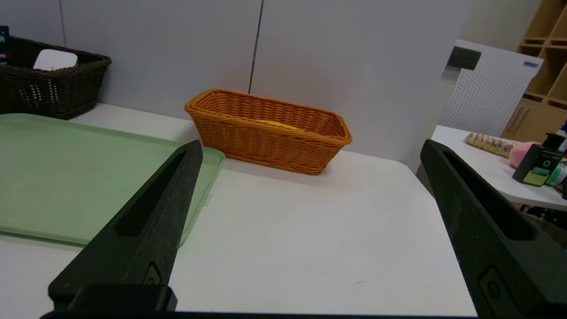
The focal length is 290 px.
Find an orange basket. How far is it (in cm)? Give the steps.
Position in the image: (266, 132)
Opposite edges: (190, 116), (343, 147)
Size in pixels = sqrt((343 - 190)**2 + (147 - 116)**2) = 156 px
Real size ~ 25.7 cm
Depth = focal length * real size / size in pixels = 290 * 25.7 / 156 = 47.8 cm
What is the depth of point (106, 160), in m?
0.426
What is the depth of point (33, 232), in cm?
28.1
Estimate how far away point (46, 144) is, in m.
0.429
